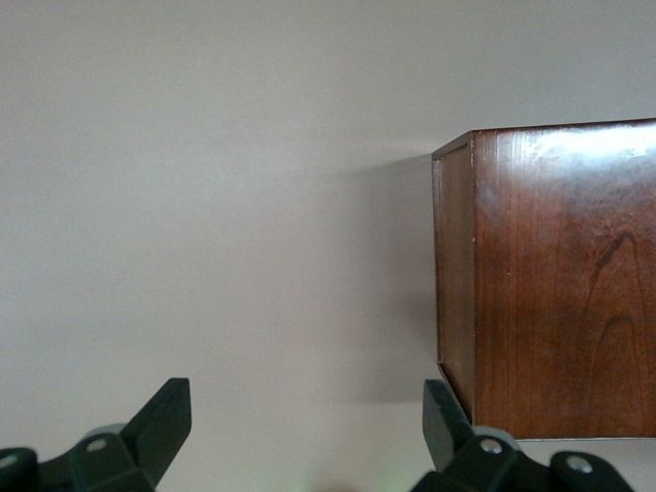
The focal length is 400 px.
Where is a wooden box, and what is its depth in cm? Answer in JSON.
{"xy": [545, 209], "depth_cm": 40.9}
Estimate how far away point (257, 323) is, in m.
0.664
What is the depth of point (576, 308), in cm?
42.0
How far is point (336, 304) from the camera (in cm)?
65.2
